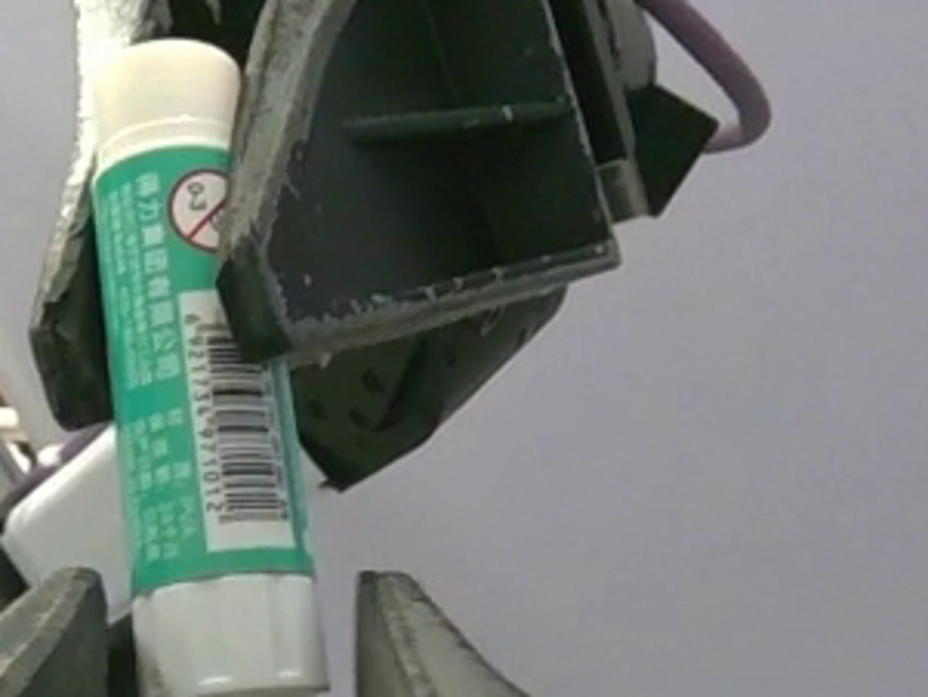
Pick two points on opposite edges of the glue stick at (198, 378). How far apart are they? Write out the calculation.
Actual size: about 1.8 cm
Edge pixels: (114, 387), (282, 371)
Size in the image = sqrt((282 - 114)^2 + (387 - 371)^2) = 169 px
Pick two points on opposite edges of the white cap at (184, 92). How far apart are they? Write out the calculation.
Actual size: about 1.7 cm
Edge pixels: (94, 103), (237, 86)
Size in the image = sqrt((237 - 94)^2 + (103 - 86)^2) = 144 px
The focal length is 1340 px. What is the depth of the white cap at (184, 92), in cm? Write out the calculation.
Distance from the camera = focal length * actual size / size in the image = 1340 * 1.7 / 144 = 15.8 cm
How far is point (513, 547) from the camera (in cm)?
77.1
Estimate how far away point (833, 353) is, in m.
0.689
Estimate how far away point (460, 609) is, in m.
0.793
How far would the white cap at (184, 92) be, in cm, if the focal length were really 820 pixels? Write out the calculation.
Distance from the camera = focal length * actual size / size in the image = 820 * 1.7 / 144 = 9.7 cm
